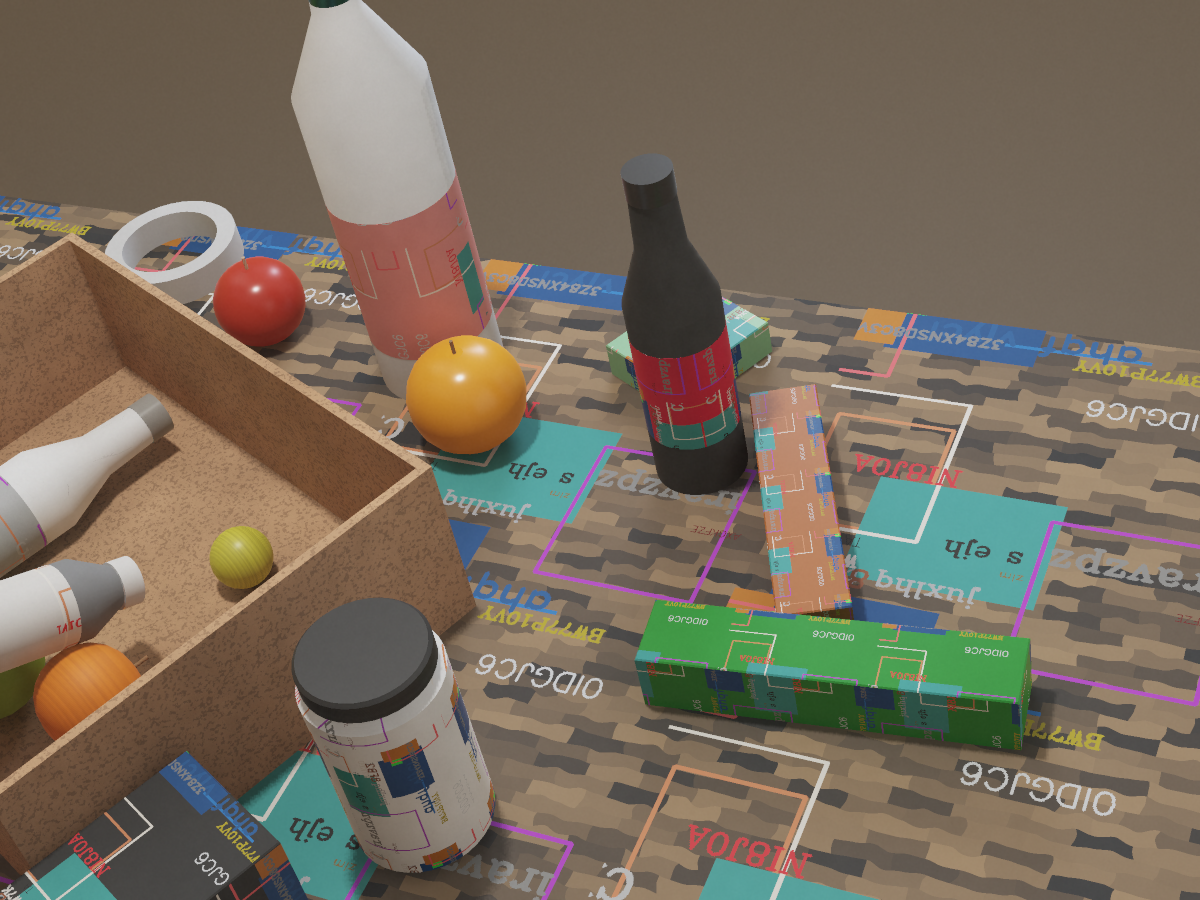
### Give me the depth of the bottle at 68,478. Report lengths in centimetres.
125 cm

### Guess how far the box at 799,504 is from the lens. Report lengths in centimetres.
113 cm

### What's the spatial distance between pixel 379,452 and the bottle at 68,478, in centimetres?
26 cm

### Give the depth of the ball at 241,557 relative to the camera. Report lengths in centimetres.
118 cm

### Depth reading at pixel 265,596, in centimetres?
104 cm

### Depth to pixel 436,447, please. Report lengths in centimetres.
128 cm

### How far is pixel 560,31 from me, looking through this camera, in centimetres?
340 cm

